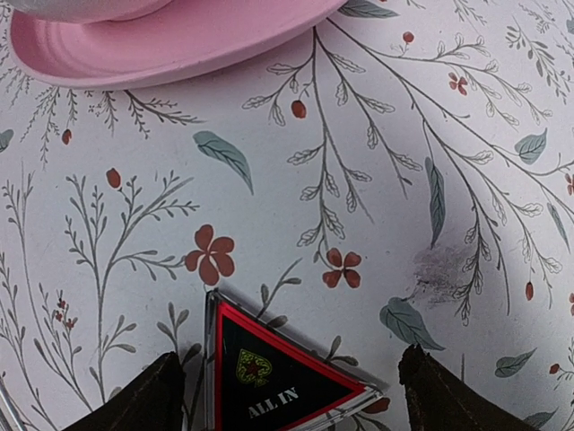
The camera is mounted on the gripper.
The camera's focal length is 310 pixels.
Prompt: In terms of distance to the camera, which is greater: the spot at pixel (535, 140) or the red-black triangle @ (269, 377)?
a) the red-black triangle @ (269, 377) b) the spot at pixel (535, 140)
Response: b) the spot at pixel (535, 140)

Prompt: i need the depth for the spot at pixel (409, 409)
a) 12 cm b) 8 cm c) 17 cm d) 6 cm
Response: b) 8 cm

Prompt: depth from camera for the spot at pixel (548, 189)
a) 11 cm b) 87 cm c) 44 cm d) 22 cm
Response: a) 11 cm

